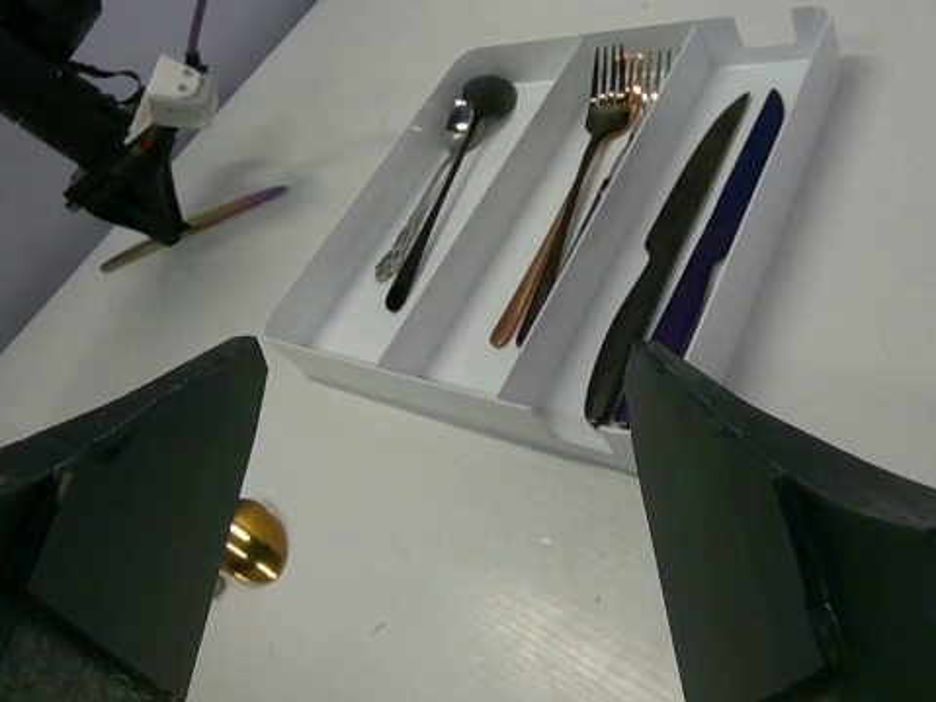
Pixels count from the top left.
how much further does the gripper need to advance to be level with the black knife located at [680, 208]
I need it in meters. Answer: ~0.194 m
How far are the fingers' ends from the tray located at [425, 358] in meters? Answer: ~0.267 m
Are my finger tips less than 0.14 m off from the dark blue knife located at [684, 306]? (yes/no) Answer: No
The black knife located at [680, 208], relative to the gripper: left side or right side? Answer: Right
